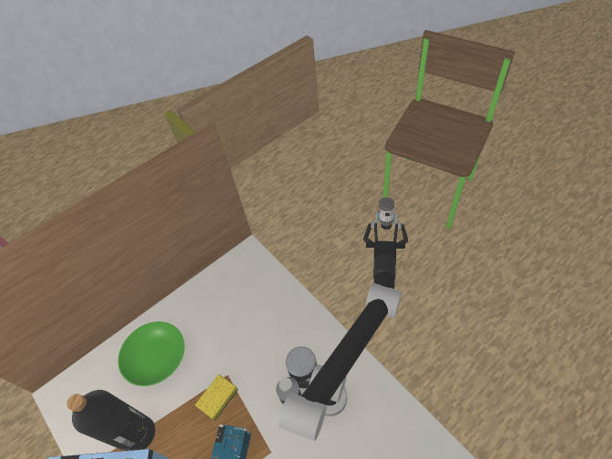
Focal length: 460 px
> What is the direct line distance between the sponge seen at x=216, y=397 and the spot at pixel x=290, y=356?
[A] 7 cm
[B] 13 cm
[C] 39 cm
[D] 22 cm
[D]
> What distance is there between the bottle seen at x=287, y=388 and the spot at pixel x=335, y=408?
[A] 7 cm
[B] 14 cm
[B]
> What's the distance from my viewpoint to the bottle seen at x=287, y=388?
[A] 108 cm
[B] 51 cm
[A]
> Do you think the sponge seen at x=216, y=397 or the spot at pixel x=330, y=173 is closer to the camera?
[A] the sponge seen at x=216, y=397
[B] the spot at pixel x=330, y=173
[A]
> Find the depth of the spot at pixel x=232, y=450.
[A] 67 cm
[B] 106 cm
[B]
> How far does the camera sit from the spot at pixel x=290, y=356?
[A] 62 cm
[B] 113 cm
[B]
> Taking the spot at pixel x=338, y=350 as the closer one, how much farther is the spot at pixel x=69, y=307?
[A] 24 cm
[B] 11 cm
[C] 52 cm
[A]
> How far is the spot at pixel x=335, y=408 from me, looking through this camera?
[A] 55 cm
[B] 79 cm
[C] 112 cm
[C]
